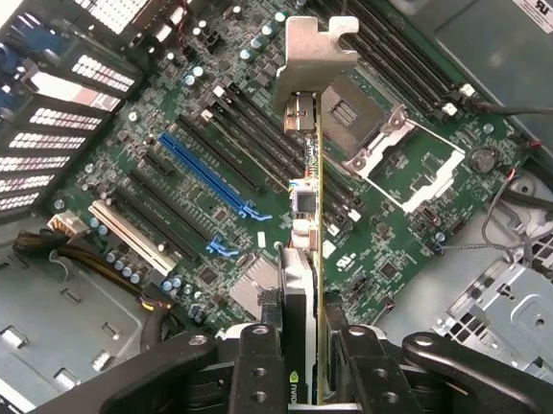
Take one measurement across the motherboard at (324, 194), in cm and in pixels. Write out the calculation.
Real size ≈ 29.1 cm
Edges: (159, 54), (416, 273)
Size in the image = √((416 − 159)² + (273 − 54)²) = 338 px
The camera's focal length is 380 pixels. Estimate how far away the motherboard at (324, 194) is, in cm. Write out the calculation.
Depth = focal length × real size ÷ size in the image = 380 × 29.1 ÷ 338 = 32.7 cm
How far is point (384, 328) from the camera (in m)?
0.355
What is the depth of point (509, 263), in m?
0.343
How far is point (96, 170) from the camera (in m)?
0.324
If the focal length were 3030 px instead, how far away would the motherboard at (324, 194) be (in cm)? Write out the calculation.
Depth = focal length × real size ÷ size in the image = 3030 × 29.1 ÷ 338 = 260.9 cm
